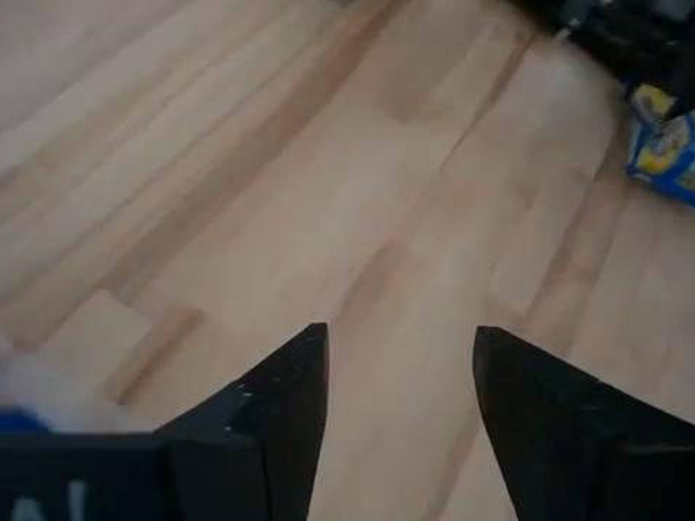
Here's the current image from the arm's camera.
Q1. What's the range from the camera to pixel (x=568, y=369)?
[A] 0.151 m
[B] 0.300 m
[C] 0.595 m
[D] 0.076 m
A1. D

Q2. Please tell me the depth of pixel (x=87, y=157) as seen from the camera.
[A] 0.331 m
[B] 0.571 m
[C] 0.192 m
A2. A

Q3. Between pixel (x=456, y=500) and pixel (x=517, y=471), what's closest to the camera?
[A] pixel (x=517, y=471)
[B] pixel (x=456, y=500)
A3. A

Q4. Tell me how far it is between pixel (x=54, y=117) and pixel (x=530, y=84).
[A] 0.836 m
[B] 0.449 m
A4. B

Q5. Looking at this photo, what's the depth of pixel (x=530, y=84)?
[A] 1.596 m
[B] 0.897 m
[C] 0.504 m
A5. C

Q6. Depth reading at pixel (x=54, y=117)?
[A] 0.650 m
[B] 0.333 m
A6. B

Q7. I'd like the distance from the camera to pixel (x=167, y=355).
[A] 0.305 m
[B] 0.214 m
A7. A

